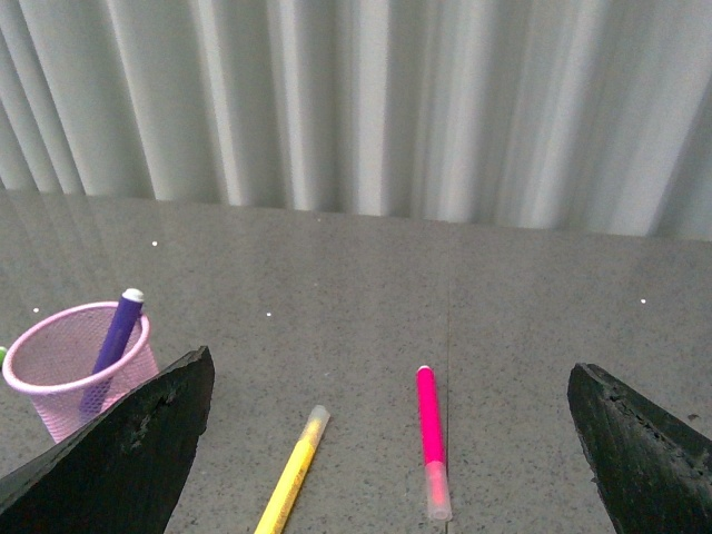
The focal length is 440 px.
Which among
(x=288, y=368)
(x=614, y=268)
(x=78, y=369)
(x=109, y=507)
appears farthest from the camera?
(x=614, y=268)

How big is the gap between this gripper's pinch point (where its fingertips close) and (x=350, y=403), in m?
0.29

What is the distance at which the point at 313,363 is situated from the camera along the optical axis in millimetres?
416

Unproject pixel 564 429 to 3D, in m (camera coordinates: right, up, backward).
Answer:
(0.166, -0.126, -0.350)

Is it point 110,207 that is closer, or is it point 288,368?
point 288,368

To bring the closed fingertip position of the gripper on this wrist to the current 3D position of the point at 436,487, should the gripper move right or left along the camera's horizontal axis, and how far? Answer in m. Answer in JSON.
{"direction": "right", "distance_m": 0.048}

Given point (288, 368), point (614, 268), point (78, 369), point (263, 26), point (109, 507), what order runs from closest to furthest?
point (109, 507)
point (78, 369)
point (288, 368)
point (614, 268)
point (263, 26)

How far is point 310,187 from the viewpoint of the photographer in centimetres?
70.1

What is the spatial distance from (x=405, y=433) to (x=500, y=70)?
18.96 inches

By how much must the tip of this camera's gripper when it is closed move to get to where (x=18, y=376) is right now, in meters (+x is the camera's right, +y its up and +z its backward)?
(-0.216, -0.042, -0.170)

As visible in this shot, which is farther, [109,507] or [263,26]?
[263,26]

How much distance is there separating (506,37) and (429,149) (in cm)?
17.6

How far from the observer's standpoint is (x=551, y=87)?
57.4cm

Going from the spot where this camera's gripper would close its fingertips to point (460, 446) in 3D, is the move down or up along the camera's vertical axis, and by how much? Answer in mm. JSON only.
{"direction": "down", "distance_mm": 111}

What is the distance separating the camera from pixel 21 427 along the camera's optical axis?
352 mm

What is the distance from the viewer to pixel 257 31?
615mm

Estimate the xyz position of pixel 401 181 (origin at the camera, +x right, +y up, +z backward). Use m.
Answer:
(0.069, 0.140, -0.686)

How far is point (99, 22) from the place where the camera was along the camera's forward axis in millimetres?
630

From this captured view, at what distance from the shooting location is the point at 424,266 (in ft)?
1.85

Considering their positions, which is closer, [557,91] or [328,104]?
[557,91]

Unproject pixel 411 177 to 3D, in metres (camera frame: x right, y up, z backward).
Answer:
(0.085, 0.148, -0.692)

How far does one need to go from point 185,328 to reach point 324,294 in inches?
6.05

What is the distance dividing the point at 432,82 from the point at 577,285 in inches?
13.14

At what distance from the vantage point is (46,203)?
73.9 cm

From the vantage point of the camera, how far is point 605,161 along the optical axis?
620 mm

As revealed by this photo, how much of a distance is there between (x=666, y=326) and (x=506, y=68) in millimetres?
371

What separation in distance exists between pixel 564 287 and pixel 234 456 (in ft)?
1.34
